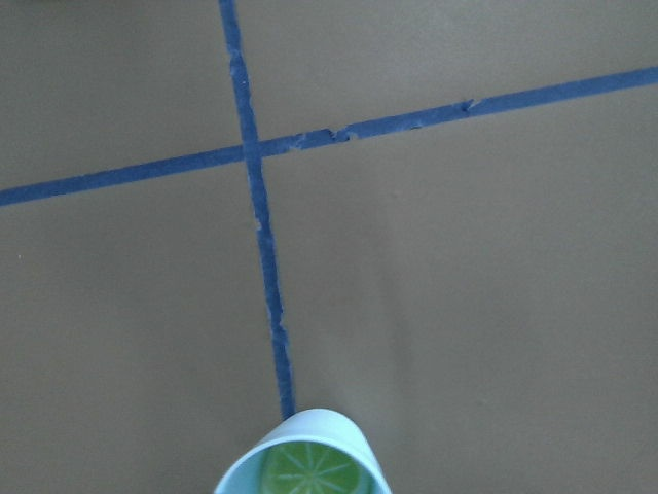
From the viewpoint of this photo, the spot at pixel (450, 244) is 0.274 m away.
From the viewpoint of this photo, the spot at pixel (190, 35) is 0.293 m away.
From the viewpoint of this photo, the spot at pixel (468, 343) is 0.269 m away.
From the viewpoint of this photo, the spot at pixel (567, 341) is 0.266 m away.
From the viewpoint of this photo, the spot at pixel (537, 261) is 0.270 m away.
From the viewpoint of this photo, the spot at pixel (357, 408) is 0.270 m away.
The camera sees the spot at pixel (448, 89) at a depth of 0.281 m.
The spot at pixel (190, 35) and the spot at pixel (468, 343) sit about 0.248 m from each other.
